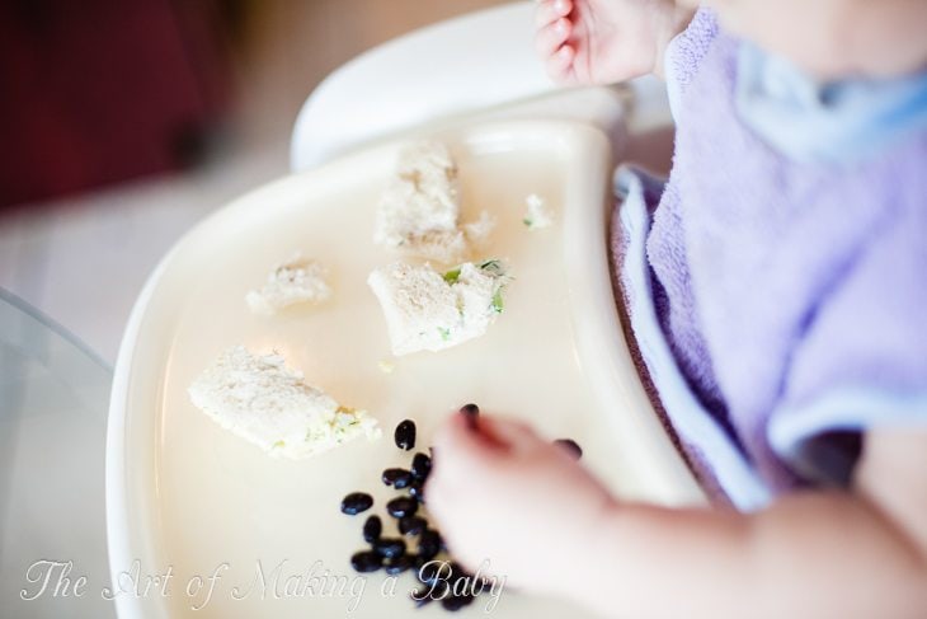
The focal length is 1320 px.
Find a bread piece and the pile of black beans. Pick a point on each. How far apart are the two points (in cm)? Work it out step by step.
Bread piece: pixel (276, 407), depth ~ 49.1 cm
Pile of black beans: pixel (418, 529), depth ~ 47.4 cm
Gap across the image ~ 6.8 cm
Depth gap = 49.1 - 47.4 = 1.7 cm
Straight-line distance = sqrt(gap across the image**2 + depth gap**2) = sqrt(6.8**2 + 1.7**2) = 7.0 cm
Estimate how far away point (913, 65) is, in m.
0.379
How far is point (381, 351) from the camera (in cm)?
52.5
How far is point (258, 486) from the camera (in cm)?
49.6
